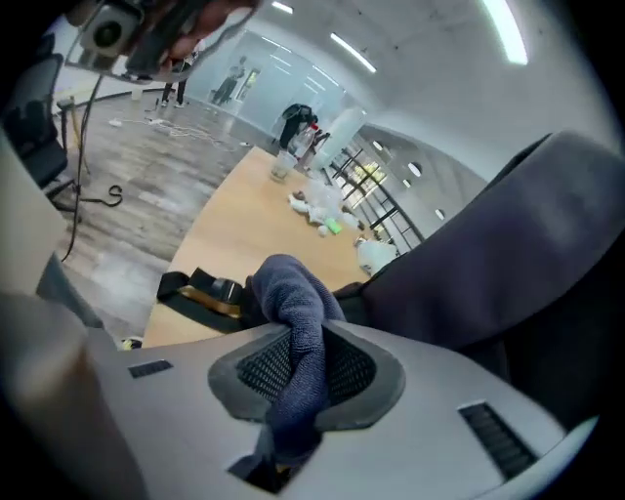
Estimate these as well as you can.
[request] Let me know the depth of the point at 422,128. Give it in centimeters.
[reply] approximately 202.0 centimeters
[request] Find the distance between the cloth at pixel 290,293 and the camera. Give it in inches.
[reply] approximately 3.9 inches
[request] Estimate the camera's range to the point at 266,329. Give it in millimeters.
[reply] approximately 84 millimeters
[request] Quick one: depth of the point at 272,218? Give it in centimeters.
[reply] approximately 38.9 centimeters
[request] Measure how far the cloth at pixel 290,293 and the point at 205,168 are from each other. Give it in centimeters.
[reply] approximately 201.9 centimeters
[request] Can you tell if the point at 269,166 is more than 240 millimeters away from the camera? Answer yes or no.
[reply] yes
